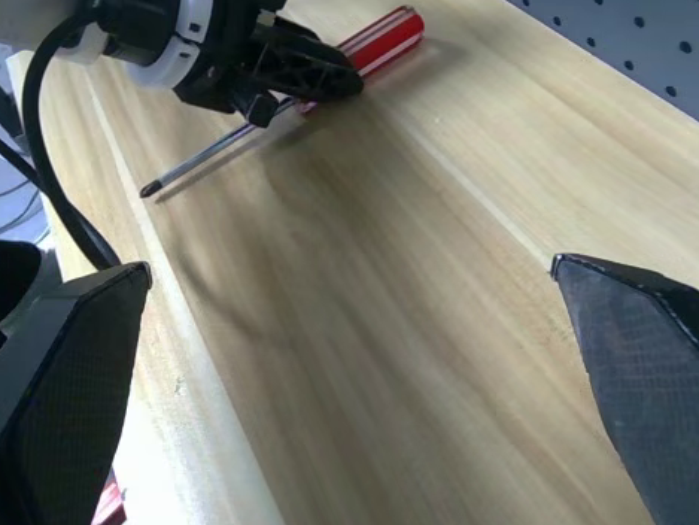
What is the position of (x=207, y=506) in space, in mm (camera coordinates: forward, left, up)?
(227, 55, -94)

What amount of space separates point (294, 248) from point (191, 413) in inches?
3.48

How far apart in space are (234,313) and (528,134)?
164mm

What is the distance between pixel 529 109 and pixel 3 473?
286 mm

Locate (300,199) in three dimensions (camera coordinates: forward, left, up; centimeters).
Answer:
(29.8, 2.5, 3.2)

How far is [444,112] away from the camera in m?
0.308

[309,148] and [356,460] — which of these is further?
[309,148]

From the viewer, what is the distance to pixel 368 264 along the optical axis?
268 mm

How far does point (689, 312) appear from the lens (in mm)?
78

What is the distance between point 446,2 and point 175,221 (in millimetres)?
211

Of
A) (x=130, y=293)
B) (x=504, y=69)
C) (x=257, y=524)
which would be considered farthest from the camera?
(x=504, y=69)

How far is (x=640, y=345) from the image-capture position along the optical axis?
8.4 cm

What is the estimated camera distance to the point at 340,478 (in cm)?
22.2

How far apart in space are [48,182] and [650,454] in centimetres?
22.8

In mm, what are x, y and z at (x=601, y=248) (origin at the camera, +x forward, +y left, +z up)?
(247, -102, 6)

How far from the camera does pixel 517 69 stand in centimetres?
31.3

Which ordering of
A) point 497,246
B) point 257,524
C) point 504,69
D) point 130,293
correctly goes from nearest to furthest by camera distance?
point 130,293, point 257,524, point 497,246, point 504,69

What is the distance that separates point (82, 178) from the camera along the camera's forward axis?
348 millimetres

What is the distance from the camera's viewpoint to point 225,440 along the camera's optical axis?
23.9cm

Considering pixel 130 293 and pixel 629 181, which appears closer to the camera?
pixel 130 293

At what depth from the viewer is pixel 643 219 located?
0.252m

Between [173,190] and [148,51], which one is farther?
[173,190]

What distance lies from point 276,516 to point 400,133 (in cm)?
19.1
